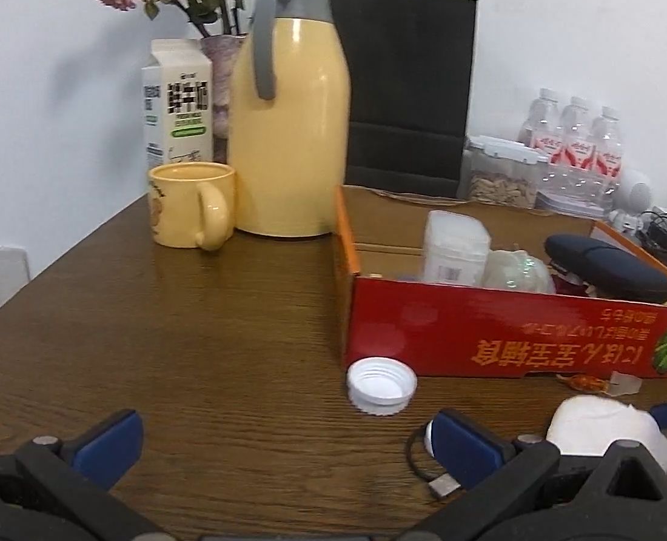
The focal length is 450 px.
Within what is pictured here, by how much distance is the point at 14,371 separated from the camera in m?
0.25

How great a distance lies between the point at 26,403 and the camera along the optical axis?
0.23m

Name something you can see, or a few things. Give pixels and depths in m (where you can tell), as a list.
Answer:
- red cardboard box (522,333): 0.283 m
- yellow thermos (291,121): 0.461 m
- white crumpled mask-like wad (595,430)
- white bottle cap (382,386): 0.260 m

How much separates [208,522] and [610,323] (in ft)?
0.95

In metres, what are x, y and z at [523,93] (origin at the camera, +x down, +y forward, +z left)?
(-0.299, 0.674, -0.323)

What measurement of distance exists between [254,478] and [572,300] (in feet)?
0.74

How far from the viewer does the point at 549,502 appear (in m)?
0.08

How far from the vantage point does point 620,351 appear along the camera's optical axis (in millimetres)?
295

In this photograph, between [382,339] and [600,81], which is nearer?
[382,339]

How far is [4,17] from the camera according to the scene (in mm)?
606

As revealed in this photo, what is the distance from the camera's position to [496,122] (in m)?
0.70

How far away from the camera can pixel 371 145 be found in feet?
2.01

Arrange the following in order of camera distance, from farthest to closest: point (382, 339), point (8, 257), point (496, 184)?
point (8, 257), point (496, 184), point (382, 339)

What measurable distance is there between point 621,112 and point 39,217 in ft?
3.73

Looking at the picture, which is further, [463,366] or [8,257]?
[8,257]

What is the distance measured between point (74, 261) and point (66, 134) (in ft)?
1.46

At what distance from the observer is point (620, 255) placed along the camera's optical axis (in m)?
0.34

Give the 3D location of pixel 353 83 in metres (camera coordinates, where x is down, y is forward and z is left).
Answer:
(-0.257, 0.586, -0.032)
